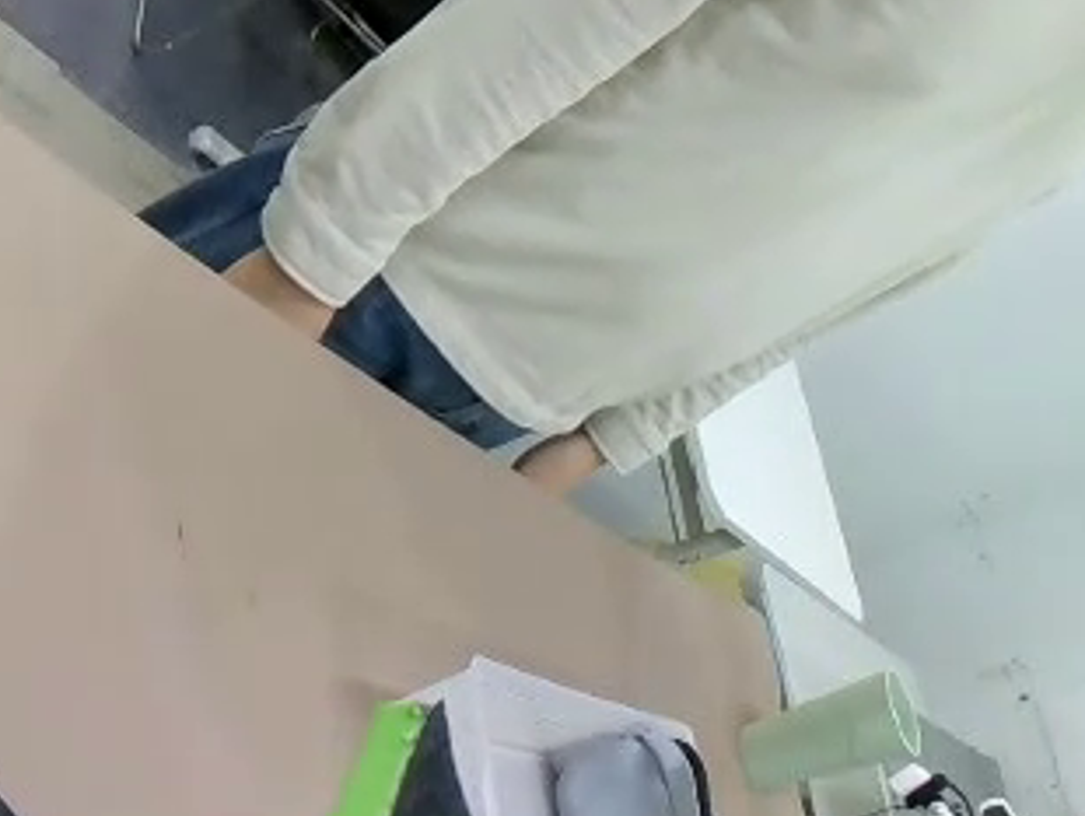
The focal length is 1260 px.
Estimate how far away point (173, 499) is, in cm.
58.0
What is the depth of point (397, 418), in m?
0.821
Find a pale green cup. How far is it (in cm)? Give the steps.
Pixel: (862, 726)
Edges: (740, 750), (914, 714)
Size in pixels = sqrt((914 - 740)**2 + (750 - 714)**2) = 178 px
True size ~ 16.9 cm
Distance from the camera = focal length * true size / size in pixels = 1260 * 16.9 / 178 = 119.6 cm
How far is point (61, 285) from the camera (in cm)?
55.4
